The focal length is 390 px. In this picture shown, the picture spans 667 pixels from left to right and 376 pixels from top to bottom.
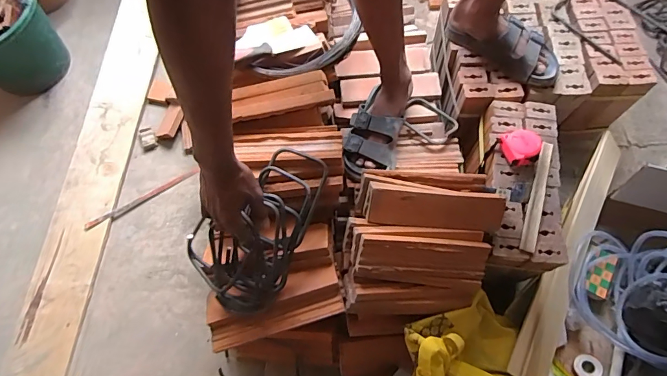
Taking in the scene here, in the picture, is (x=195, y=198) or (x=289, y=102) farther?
(x=195, y=198)

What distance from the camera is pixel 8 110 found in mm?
1200

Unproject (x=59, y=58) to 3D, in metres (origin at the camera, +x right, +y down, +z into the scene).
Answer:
(-0.789, -0.372, 1.130)

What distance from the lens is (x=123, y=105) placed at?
110.6cm

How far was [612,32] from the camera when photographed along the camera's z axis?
0.901 metres

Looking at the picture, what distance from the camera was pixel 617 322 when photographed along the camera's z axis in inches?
32.93

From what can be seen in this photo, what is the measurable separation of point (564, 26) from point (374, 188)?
0.652 m

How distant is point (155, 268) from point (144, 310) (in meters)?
0.097

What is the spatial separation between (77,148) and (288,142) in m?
0.704

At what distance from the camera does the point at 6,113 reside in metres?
1.195

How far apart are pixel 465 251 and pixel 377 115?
0.311 metres

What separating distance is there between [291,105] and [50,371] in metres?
0.783

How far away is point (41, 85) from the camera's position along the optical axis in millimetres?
1102

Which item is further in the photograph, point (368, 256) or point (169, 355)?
point (169, 355)

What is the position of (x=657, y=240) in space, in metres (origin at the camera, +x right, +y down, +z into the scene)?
(0.667, 0.107, 0.808)

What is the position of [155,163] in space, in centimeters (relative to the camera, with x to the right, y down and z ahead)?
(-48.4, -6.8, 106.5)

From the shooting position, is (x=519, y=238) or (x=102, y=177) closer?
(x=519, y=238)

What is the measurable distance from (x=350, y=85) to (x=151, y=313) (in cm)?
69.5

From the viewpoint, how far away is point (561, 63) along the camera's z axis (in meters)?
0.871

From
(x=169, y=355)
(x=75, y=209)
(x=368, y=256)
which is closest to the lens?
(x=368, y=256)

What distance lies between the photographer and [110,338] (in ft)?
2.926

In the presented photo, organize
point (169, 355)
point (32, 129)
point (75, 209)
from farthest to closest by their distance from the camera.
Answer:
point (32, 129) → point (75, 209) → point (169, 355)

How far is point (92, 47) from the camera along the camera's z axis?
1.189 m
